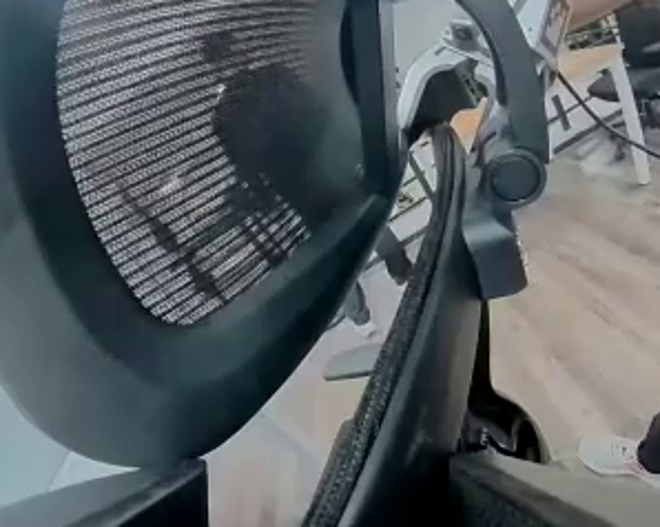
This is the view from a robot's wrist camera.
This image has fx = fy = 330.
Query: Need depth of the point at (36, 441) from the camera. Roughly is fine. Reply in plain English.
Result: 0.99 m from the camera.
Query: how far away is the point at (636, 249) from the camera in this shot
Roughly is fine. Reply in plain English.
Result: Estimated at 1.12 m.
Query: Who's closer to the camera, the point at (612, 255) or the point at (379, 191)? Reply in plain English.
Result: The point at (379, 191) is in front.
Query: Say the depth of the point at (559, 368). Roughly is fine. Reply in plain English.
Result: The depth is 0.95 m.
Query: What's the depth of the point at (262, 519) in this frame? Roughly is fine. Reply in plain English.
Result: About 1.19 m.
